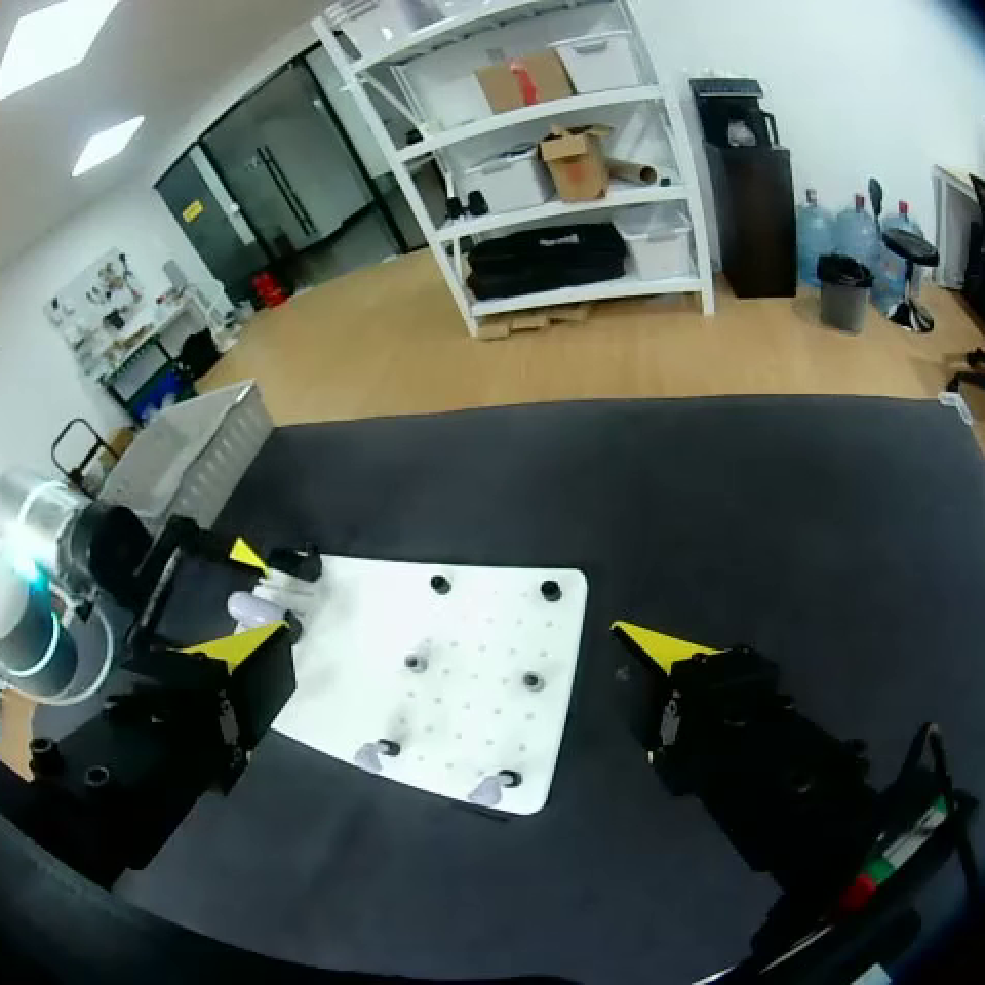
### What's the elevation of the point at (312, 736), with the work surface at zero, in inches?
0.0 inches

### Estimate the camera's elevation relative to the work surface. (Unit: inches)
10.3 inches

